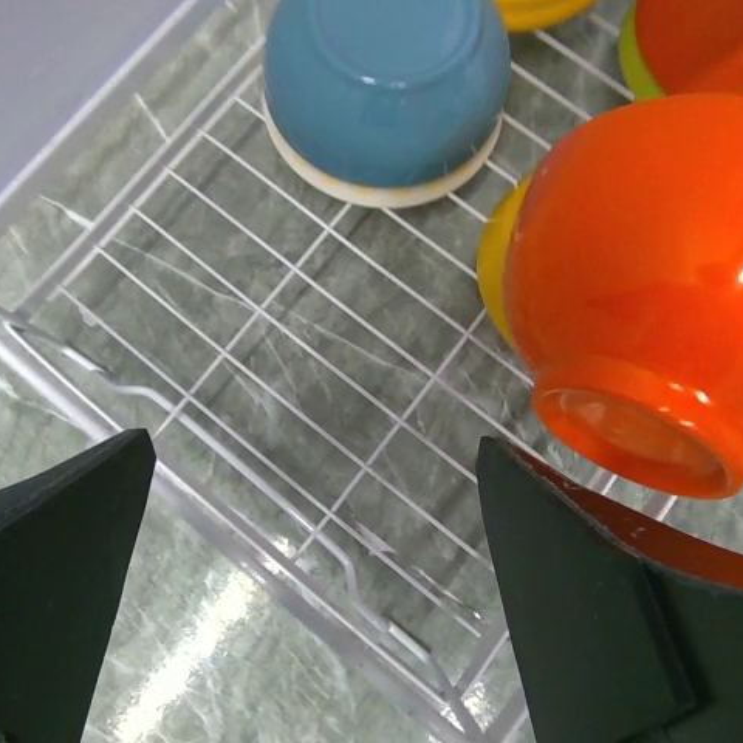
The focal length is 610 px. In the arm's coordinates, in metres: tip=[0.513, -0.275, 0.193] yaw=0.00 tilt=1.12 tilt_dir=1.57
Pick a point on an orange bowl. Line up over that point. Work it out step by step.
Orange bowl: at (742, 39)
Where the gripper would land: (329, 486)
Offset right in the picture: about 0.181 m
Offset up in the picture: about 0.189 m
Picture right, in the arm's axes = (cos(yaw), sin(yaw)) = (cos(0.00), sin(0.00)) = (1.000, 0.000)
Picture up, in the arm's axes = (-sin(yaw), cos(yaw)) = (0.000, 1.000)
Move = offset right * picture right + offset up * picture up = 0.181 * (1.000, 0.000) + 0.189 * (0.000, 1.000) = (0.181, 0.189) m
Target = tip + move = (0.513, -0.275) + (0.181, 0.189) = (0.694, -0.086) m
Length of the move = sqrt(0.181^2 + 0.189^2) = 0.262 m
Already lined up (within 0.02 m)? 0.262 >= 0.02, so no
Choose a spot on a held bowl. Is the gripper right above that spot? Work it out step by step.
Held bowl: at (680, 294)
Where the gripper would land: (329, 486)
Offset right in the picture: about 0.075 m
Offset up in the picture: about 0.027 m
Picture right, in the arm's axes = (cos(yaw), sin(yaw)) = (cos(0.00), sin(0.00)) = (1.000, 0.000)
Picture up, in the arm's axes = (-sin(yaw), cos(yaw)) = (0.000, 1.000)
Move = offset right * picture right + offset up * picture up = 0.075 * (1.000, 0.000) + 0.027 * (0.000, 1.000) = (0.075, 0.027) m
Target = tip + move = (0.513, -0.275) + (0.075, 0.027) = (0.588, -0.248) m
Length of the move = sqrt(0.075^2 + 0.027^2) = 0.080 m
Lined up (within 0.02 m)? 0.080 >= 0.02, so no
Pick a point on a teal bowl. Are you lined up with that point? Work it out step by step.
Teal bowl: at (386, 93)
Where the gripper would land: (329, 486)
Offset right in the picture: about 0.024 m
Offset up in the picture: about 0.153 m
Picture right, in the arm's axes = (cos(yaw), sin(yaw)) = (cos(0.00), sin(0.00)) = (1.000, 0.000)
Picture up, in the arm's axes = (-sin(yaw), cos(yaw)) = (0.000, 1.000)
Move = offset right * picture right + offset up * picture up = 0.024 * (1.000, 0.000) + 0.153 * (0.000, 1.000) = (0.024, 0.153) m
Target = tip + move = (0.513, -0.275) + (0.024, 0.153) = (0.537, -0.122) m
Length of the move = sqrt(0.024^2 + 0.153^2) = 0.155 m
Lined up (within 0.02 m)? 0.155 >= 0.02, so no
